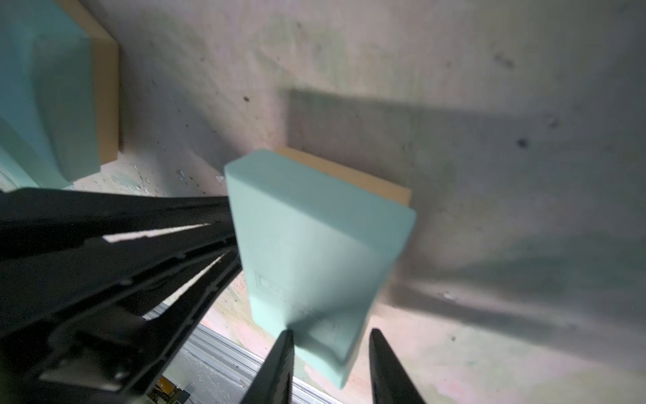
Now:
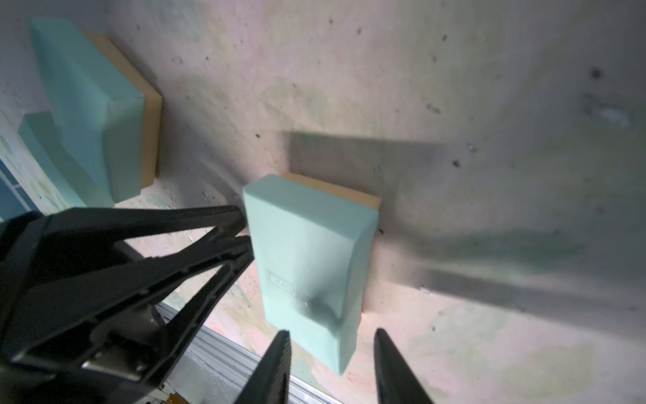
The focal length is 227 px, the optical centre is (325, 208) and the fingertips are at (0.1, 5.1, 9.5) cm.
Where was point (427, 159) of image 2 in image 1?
[481, 135]
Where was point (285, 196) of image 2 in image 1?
[286, 184]
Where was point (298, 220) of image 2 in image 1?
[305, 220]
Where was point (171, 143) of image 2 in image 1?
[134, 106]
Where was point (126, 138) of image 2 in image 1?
[70, 96]
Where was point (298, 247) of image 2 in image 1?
[302, 251]
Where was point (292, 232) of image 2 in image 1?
[294, 232]
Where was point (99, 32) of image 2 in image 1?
out of view
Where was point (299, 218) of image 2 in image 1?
[308, 218]
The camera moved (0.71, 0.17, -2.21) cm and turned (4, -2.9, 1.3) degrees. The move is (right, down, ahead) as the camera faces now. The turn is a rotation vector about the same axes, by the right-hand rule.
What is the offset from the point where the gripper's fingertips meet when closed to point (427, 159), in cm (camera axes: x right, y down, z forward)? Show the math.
Match in image 1: (481, 135)
Lens distortion: small
With the camera's turn undone = (481, 135) rotated by (-4, 2.9, -1.3) degrees = (493, 146)
Shift in x = 493 − 427 = 66 px
Pixels from centre = 493 − 325 = 168 px
Depth = (focal length × move right − pixels from centre × move ahead) / shift = (227 × 0.71 − 168 × (-2.21)) / 66 = (161.17 − (-371.28)) / 66 = 532.45 / 66 = 8.1 cm
Right of the camera = (x − centre x) × depth / focal length = (427 − 325) × 8.1 / 227 = 3.6 cm
Down from the camera = (y − centre y) × depth / focal length = (159 − 208) × 8.1 / 227 = -1.7 cm
From the fingertips = (right, down, depth) − fingertips = (3.6, -1.7, 8.1) − (0.1, 5.1, 9.5) = (3.5, -6.8, -1.4) cm
If I closed now, would that point be between the fingertips? no
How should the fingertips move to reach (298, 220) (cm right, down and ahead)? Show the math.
Match in image 1: (305, 220)
Lens distortion: small
With the camera's turn undone = (305, 220) rotated by (-4, 2.9, -1.3) degrees = (317, 236)
Shift in x = 317 − 298 = 19 px
Pixels from centre = 317 − 325 = -8 px
Depth = (focal length × move right − pixels from centre × move ahead) / shift = (227 × 0.71 − (-8) × (-2.21)) / 19 = (161.17 − 17.68) / 19 = 143.49 / 19 = 7.6 cm
Right of the camera = (x − centre x) × depth / focal length = (298 − 325) × 7.6 / 227 = -0.9 cm
Down from the camera = (y − centre y) × depth / focal length = (220 − 208) × 7.6 / 227 = 0.4 cm
From the fingertips = (right, down, depth) − fingertips = (-0.9, 0.4, 7.6) − (0.1, 5.1, 9.5) = (-1.0, -4.7, -1.9) cm
If I closed now, would that point be between the fingertips? no
